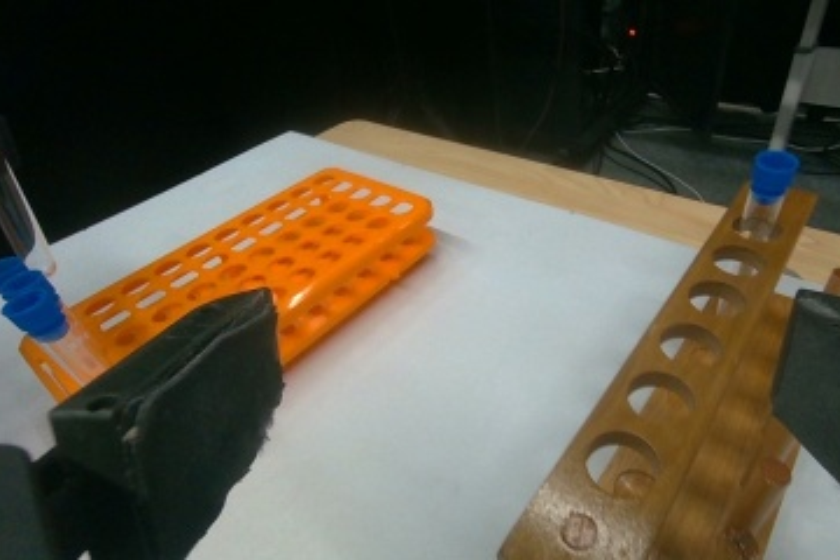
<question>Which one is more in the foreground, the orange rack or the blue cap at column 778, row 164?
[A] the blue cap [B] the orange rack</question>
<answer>[A]</answer>
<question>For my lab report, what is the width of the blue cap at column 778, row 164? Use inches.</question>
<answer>0.6 inches</answer>
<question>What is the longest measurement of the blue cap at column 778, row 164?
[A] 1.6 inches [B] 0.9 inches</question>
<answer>[B]</answer>
